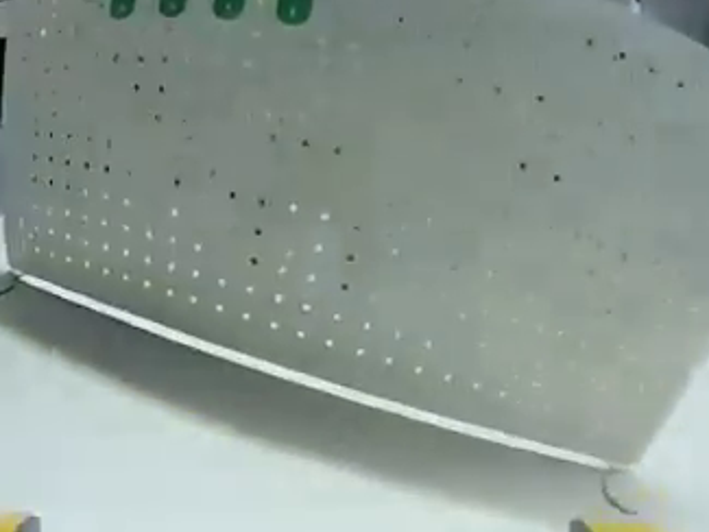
Input: Report the depth difference of the spot at x=169, y=321 with respect to the spot at x=483, y=68.
Output: 4.7 inches
Input: is the spot at x=236, y=321 further away than 9 inches from cam
Output: yes
Input: Compare the depth of the spot at x=179, y=64 and the spot at x=635, y=140; which is closer to the camera?
Output: the spot at x=635, y=140
Input: From the viewpoint of this shot, is the spot at x=529, y=49 under 4.6 inches away?
Output: no
Input: what's the real distance the spot at x=529, y=49 to the spot at x=169, y=321
Output: 15.0 inches
Input: Find the depth of the spot at x=121, y=450.
Output: 10.8 inches
Input: how far the spot at x=483, y=68 from the spot at x=236, y=321
Output: 11.3 inches
